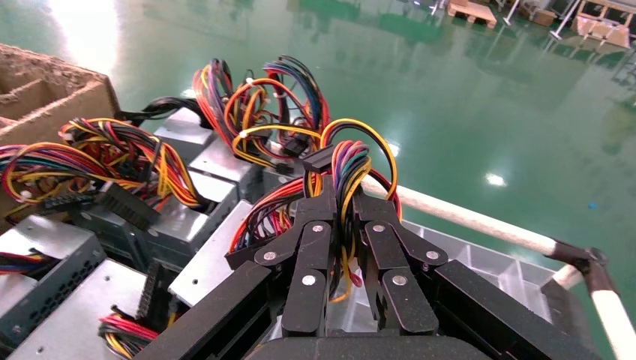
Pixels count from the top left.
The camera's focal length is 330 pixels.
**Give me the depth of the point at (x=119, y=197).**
About 0.267 metres.

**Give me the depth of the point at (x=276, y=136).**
About 0.392 metres.

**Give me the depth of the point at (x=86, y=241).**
About 0.268 metres.

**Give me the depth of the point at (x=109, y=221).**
About 0.290 metres.

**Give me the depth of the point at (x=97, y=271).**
About 0.274 metres.

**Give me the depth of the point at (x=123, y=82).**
About 2.226 metres.

